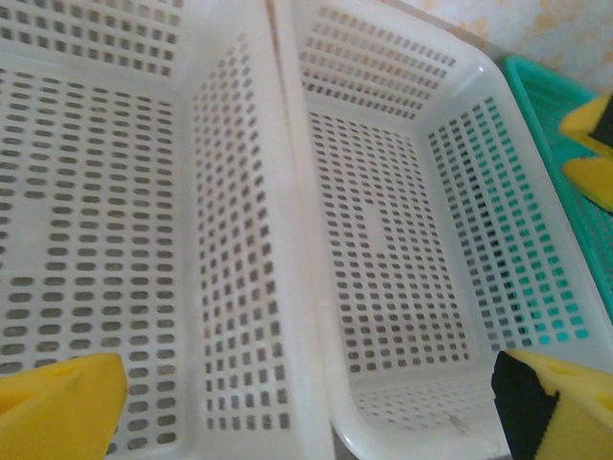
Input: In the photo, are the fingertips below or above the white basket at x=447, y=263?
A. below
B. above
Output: A.
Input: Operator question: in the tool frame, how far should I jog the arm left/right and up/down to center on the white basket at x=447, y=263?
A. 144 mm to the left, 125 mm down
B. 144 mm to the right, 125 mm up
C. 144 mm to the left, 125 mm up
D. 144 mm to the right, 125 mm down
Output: D.
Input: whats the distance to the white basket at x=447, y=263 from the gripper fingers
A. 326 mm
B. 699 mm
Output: A.
